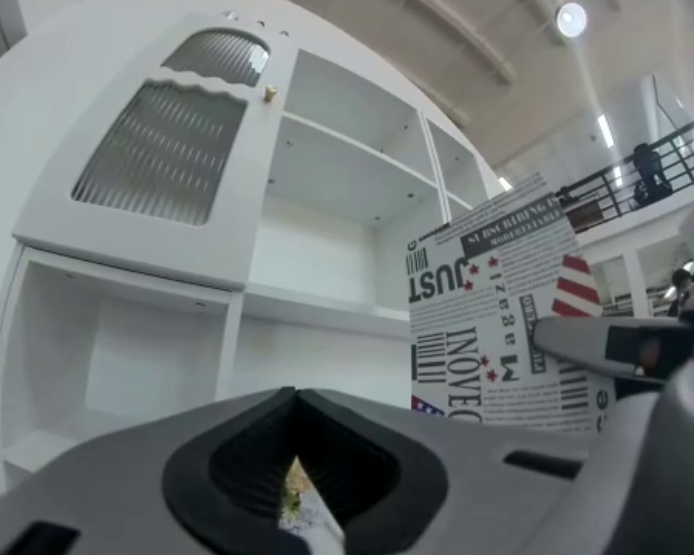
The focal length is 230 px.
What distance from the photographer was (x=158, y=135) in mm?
216

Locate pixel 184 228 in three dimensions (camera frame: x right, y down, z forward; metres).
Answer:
(-0.174, -0.055, 0.211)

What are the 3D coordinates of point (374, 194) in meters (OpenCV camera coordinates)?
(0.072, -0.204, 0.564)

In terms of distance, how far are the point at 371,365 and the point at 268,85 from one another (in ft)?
2.118

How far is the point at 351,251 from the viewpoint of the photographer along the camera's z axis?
65.5cm

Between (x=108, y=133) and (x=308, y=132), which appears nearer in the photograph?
(x=108, y=133)

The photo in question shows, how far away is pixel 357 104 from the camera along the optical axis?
0.616 m

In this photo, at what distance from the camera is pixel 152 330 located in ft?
1.124

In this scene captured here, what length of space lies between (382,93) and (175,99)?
0.567 meters

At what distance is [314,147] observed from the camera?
420mm

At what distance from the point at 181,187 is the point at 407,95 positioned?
63.85 inches

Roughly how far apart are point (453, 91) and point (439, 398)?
596.8cm

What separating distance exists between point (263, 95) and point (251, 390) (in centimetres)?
56.1

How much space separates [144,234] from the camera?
186 mm

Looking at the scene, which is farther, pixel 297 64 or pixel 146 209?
pixel 297 64

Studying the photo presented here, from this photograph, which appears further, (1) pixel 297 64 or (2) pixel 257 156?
(1) pixel 297 64

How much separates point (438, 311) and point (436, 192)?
409 mm

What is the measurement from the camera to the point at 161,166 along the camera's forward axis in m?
0.212

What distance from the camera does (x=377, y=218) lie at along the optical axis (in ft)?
2.194

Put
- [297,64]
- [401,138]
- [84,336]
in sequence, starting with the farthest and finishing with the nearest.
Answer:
[401,138]
[297,64]
[84,336]

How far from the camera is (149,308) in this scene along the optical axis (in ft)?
1.141

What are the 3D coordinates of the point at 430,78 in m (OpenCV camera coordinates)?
(1.842, -3.926, 3.844)

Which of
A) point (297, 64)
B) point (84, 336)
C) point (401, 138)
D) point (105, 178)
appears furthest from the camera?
point (401, 138)
